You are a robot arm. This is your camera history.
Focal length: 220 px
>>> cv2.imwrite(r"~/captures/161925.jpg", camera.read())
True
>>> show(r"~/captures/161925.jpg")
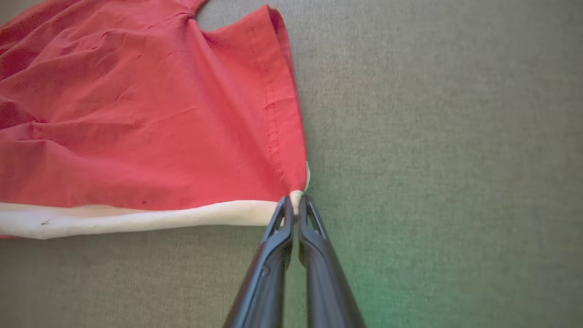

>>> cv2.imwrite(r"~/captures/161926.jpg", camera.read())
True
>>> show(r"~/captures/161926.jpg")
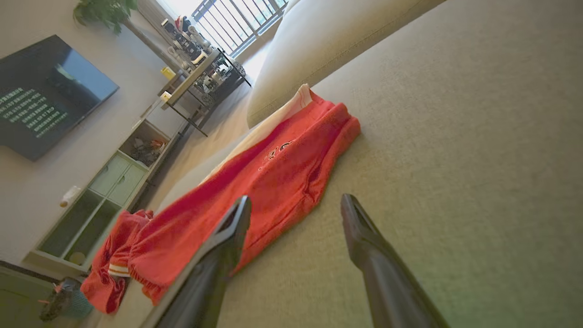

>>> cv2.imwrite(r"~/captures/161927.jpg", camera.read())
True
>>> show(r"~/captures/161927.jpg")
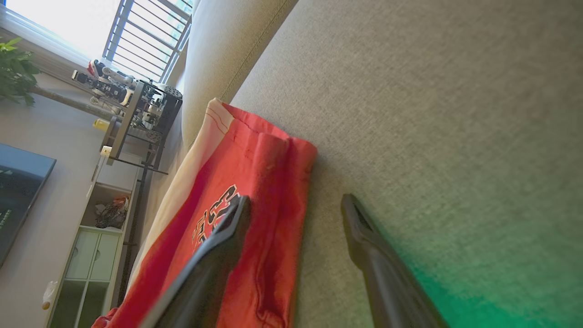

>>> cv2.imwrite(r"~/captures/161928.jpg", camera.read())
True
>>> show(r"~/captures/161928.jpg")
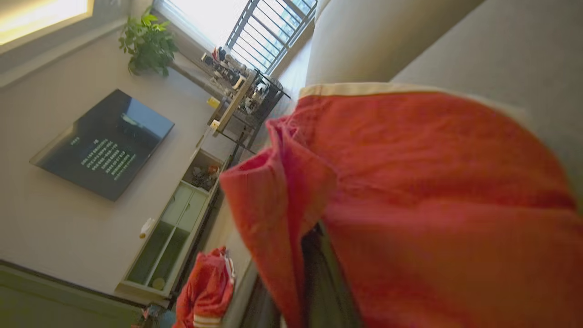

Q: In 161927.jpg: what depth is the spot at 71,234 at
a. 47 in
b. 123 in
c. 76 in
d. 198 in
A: c
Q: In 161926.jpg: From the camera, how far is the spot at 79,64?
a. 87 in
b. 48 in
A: a
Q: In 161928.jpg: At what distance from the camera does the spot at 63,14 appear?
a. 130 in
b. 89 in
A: b
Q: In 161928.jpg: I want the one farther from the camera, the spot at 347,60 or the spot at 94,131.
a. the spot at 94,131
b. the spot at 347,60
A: a
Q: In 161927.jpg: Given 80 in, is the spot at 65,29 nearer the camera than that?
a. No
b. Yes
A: a
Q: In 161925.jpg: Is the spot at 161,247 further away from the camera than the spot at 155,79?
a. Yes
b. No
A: b
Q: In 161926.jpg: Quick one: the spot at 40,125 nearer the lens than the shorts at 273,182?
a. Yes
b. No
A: b
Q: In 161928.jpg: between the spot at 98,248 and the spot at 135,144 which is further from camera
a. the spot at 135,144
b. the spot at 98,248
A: a
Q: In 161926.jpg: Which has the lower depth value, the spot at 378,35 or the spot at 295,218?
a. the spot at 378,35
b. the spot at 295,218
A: b
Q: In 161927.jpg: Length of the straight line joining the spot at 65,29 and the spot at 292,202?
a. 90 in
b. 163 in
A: b
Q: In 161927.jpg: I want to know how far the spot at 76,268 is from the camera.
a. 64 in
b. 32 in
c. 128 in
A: a
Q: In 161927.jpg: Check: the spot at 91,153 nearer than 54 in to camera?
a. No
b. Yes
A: a
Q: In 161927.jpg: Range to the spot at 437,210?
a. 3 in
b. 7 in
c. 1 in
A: a
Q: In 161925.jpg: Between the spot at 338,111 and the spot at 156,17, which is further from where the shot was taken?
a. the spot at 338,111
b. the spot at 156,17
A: b
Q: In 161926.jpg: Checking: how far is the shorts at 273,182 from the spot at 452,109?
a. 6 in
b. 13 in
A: a
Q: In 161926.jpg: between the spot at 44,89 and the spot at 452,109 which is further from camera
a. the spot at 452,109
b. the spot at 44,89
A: b
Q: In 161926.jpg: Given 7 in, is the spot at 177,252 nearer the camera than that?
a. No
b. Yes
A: a
